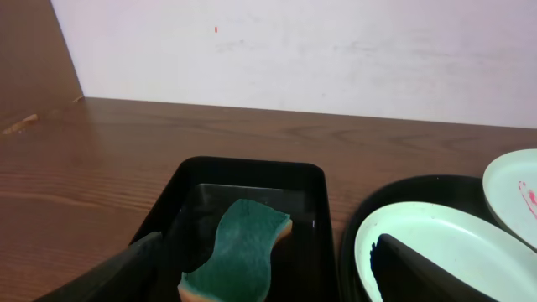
Measured from the fingertips, the sponge at (243, 247) is 17 centimeters away.
